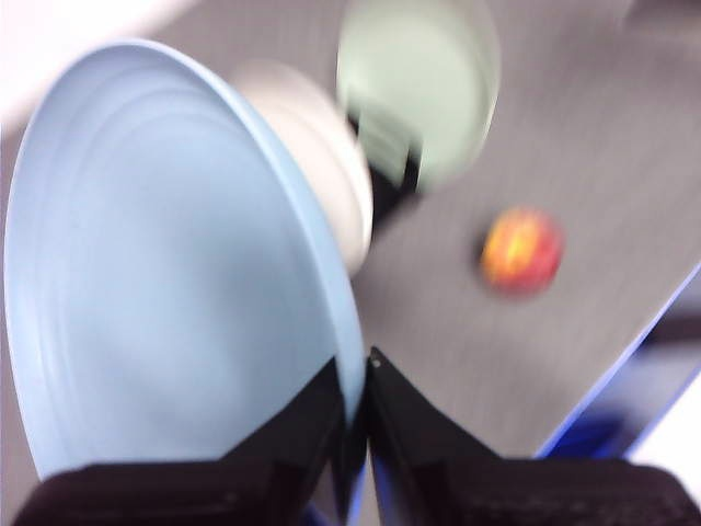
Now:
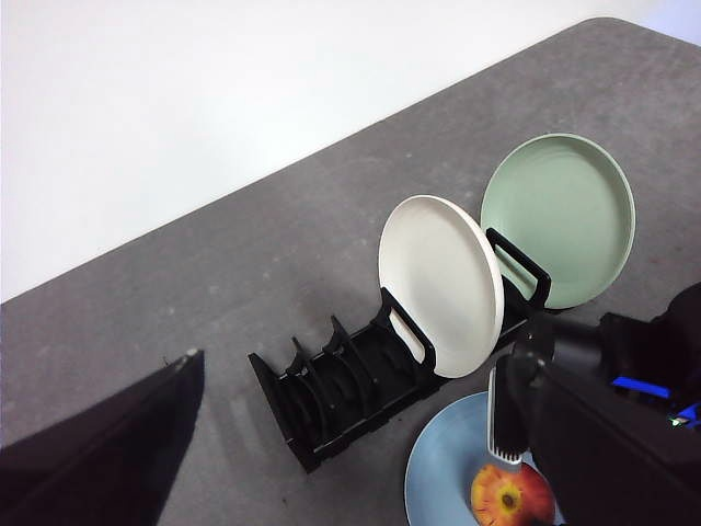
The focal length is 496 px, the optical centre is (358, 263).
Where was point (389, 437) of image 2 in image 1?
hidden
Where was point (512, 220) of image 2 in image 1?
[371, 87]
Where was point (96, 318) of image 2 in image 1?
out of view
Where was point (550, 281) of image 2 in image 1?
[419, 153]
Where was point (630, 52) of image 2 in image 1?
out of view
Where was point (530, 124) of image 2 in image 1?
out of view
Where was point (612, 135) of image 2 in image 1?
out of view
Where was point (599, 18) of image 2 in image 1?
out of view
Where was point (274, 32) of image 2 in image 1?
out of view
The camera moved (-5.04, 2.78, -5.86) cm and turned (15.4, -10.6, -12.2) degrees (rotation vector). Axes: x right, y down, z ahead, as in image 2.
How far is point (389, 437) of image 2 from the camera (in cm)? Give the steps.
Match in image 1: hidden, so can't triangulate
Depth by eye ≈ 54.1 cm
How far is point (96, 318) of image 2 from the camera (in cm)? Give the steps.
Match in image 1: out of view, so can't triangulate
Depth by eye ≈ 73.6 cm
